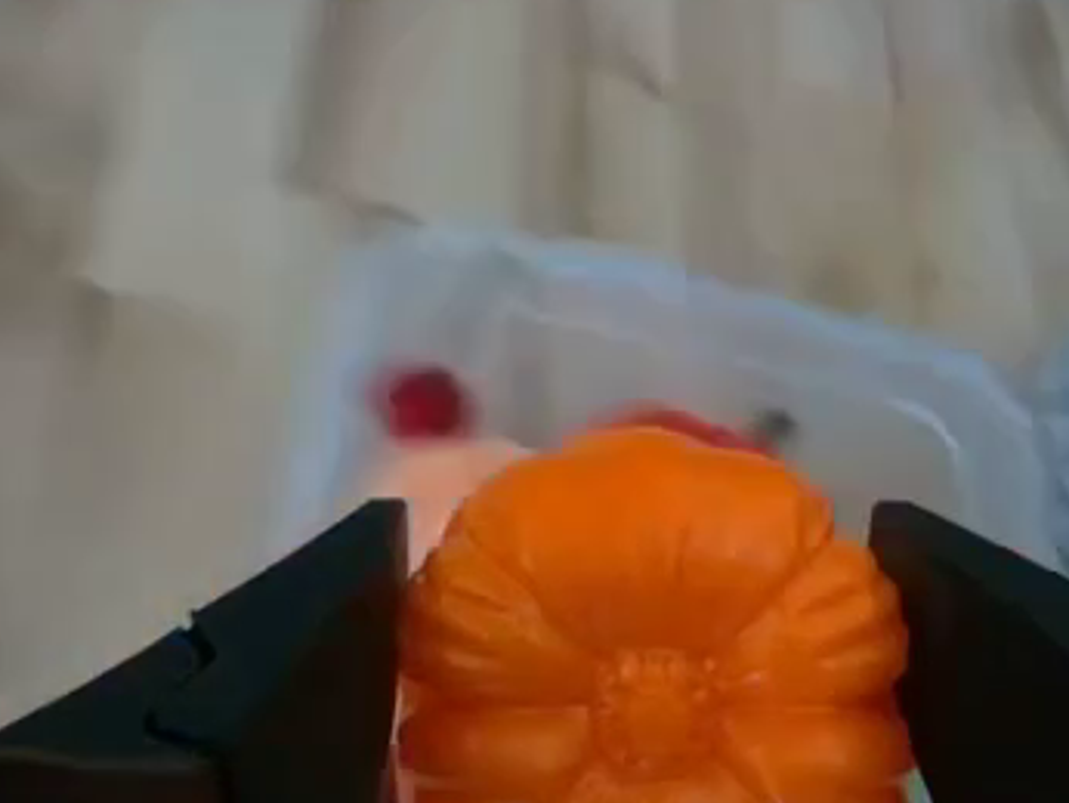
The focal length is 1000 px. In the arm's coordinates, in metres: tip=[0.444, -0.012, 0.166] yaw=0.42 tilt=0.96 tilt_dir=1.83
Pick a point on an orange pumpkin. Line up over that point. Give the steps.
Orange pumpkin: pixel (656, 640)
Where the gripper would land: (638, 545)
Offset right in the picture ~ -0.003 m
Offset up in the picture ~ -0.015 m
Picture right, in the arm's axes = (cos(yaw), sin(yaw)) = (cos(0.42), sin(0.42)) = (0.913, 0.408)
Picture up, in the arm's axes = (-sin(yaw), cos(yaw)) = (-0.408, 0.913)
Move = offset right * picture right + offset up * picture up = -0.003 * (0.913, 0.408) + (-0.015) * (-0.408, 0.913) = (0.003, -0.015) m
New position = tip + move = (0.444, -0.012) + (0.003, -0.015) = (0.447, -0.027) m
Length of the move = sqrt(0.003**2 + (-0.015)**2) = 0.015 m
Lined up to begin with (within 0.02 m)? 0.015 < 0.02, so yes
